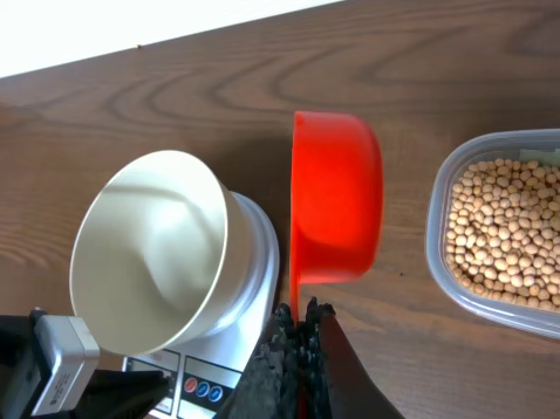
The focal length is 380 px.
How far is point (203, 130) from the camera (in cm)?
46.4
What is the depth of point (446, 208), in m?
0.248
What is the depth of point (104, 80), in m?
0.596
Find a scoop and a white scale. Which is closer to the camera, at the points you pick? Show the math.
Scoop: pixel (336, 163), depth ≈ 9.6 cm
White scale: pixel (202, 364), depth ≈ 34.2 cm
Depths: 9.6 < 34.2
Closer: scoop
